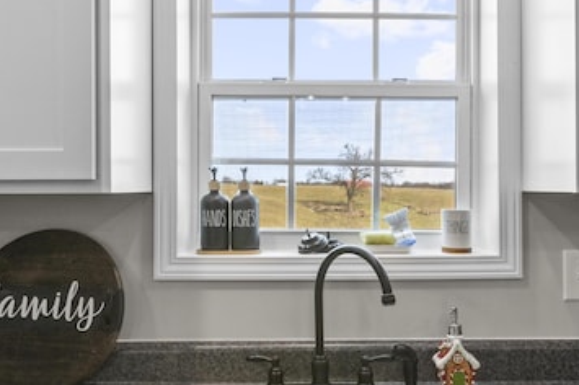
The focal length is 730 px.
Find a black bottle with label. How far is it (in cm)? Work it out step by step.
Location: (214, 217)
Endpoints: (214, 167), (214, 250)
Apparent span = 250 - 167 = 83 px
Physical span: about 20.4 cm
Depth = focal length * physical span / apparent span = 730 * 20.4 / 83 = 179.4 cm
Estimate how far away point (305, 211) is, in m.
1.918
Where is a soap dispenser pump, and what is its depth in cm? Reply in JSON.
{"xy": [455, 362], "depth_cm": 159.2}
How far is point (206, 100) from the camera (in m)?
1.894
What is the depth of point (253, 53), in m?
1.925
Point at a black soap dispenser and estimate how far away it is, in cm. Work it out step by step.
Location: (245, 219)
Endpoints: (243, 167), (247, 250)
Apparent span = sqrt((247 - 243)^2 + (250 - 167)^2) = 83 px
Physical span: about 20.5 cm
Depth = focal length * physical span / apparent span = 730 * 20.5 / 83 = 180.3 cm
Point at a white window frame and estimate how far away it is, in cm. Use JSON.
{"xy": [486, 90], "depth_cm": 182.4}
